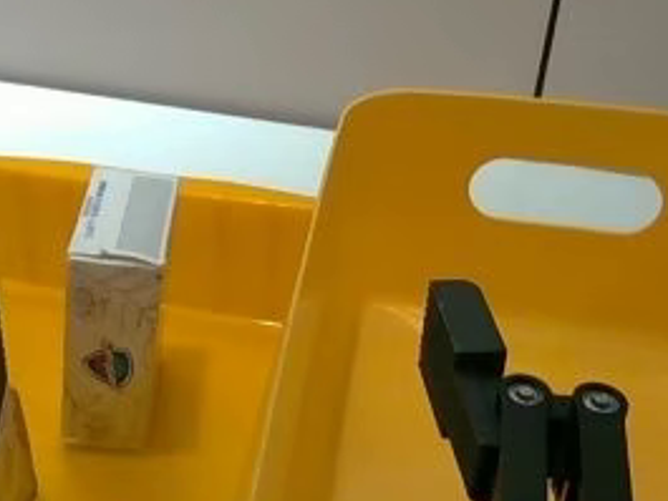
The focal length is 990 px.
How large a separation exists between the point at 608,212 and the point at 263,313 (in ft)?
0.732

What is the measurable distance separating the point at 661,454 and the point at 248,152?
11.80 inches

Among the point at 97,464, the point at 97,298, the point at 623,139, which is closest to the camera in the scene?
the point at 97,298

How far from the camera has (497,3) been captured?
0.577m

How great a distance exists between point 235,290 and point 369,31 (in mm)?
213

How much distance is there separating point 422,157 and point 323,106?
20.0cm

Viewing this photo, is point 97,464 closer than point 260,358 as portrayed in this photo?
Yes

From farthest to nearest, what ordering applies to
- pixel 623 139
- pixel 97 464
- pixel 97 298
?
pixel 623 139 > pixel 97 464 > pixel 97 298

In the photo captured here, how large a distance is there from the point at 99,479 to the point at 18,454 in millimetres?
44

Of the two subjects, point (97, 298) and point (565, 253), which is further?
point (565, 253)

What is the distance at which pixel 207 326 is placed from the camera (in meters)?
0.476

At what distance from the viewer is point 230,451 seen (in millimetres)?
417

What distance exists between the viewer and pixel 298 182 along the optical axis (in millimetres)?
604

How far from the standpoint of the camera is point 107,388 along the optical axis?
15.06 inches

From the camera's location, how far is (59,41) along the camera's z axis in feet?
2.137

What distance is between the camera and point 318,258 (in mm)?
390

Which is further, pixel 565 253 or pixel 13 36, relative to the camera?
pixel 13 36

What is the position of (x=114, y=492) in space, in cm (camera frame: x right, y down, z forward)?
(-8.7, 9.6, 39.0)

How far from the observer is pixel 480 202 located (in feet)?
1.938

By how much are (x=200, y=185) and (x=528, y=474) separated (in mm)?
318

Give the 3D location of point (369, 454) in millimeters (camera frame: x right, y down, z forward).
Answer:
(13, 85, 424)

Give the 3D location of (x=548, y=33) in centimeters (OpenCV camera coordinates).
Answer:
(12.0, -12.4, 58.3)

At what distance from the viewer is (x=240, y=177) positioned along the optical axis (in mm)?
603
